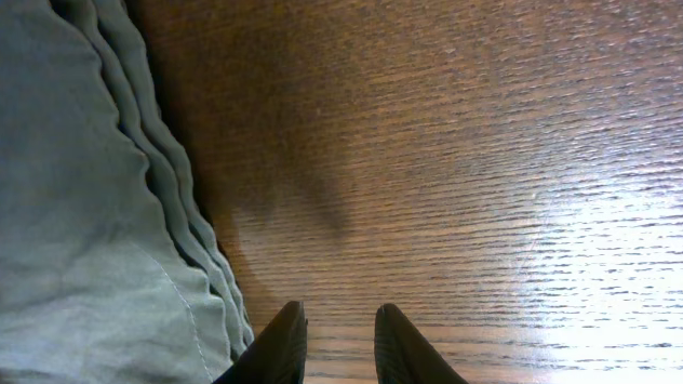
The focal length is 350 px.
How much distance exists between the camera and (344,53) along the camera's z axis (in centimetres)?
9.5

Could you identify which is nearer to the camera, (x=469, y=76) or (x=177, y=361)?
(x=469, y=76)

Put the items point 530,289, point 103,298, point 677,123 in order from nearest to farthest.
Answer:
1. point 677,123
2. point 530,289
3. point 103,298

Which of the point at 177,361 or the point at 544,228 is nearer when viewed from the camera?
the point at 544,228

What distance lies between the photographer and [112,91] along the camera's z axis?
10.9cm

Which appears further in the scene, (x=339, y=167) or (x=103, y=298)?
(x=103, y=298)

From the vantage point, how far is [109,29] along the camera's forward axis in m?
0.102

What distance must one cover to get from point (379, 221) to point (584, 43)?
7.0 centimetres

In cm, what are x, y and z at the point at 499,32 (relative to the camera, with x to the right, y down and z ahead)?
(3.9, -3.9, 8.6)

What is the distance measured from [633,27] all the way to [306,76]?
0.261 feet

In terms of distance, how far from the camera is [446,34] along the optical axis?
0.088 meters

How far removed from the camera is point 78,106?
0.113m

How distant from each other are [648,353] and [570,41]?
101 mm

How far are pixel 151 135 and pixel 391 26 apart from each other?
8.1 cm

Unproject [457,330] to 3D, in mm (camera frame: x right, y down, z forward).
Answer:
(41, 48, 122)

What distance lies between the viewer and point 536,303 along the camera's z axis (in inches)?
4.41

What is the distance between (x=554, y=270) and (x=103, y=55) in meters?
0.152

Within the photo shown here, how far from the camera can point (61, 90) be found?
0.112 m

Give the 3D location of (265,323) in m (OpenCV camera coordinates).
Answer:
(-0.030, 0.053, 0.139)

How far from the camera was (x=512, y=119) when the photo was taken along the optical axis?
93 millimetres

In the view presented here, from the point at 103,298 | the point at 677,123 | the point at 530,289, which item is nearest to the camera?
the point at 677,123

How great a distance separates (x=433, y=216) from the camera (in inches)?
4.25

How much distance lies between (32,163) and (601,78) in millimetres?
181
